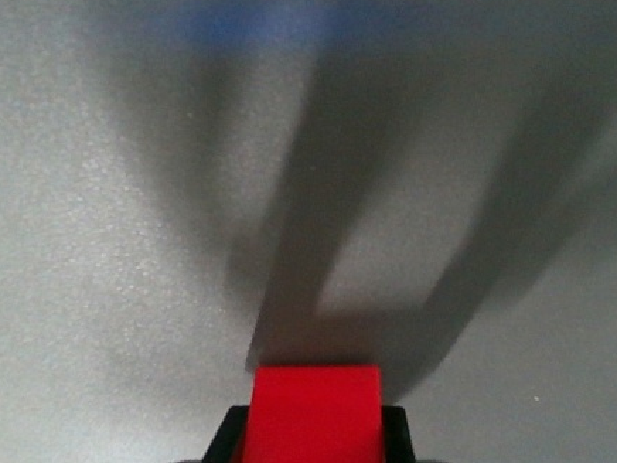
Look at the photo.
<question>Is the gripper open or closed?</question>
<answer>I can't tell for certain, because only small black parts show at the bottom edge and the rest is cut off.</answer>
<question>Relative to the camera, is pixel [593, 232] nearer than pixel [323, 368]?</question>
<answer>Yep.</answer>
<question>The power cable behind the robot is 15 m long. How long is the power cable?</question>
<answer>The power cable is 15 m long.</answer>
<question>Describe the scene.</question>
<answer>A bright red block-like object with black parts on both sides sits at the bottom edge, in front of a grey, slightly speckled surface. Dark, forked shadows stretch up across the surface, and there is a blurry blue patch at the top.</answer>
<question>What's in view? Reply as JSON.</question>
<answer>["red block-like object", "black parts beside it", "grey speckled surface", "dark shadows", "blurry blue patch"]</answer>
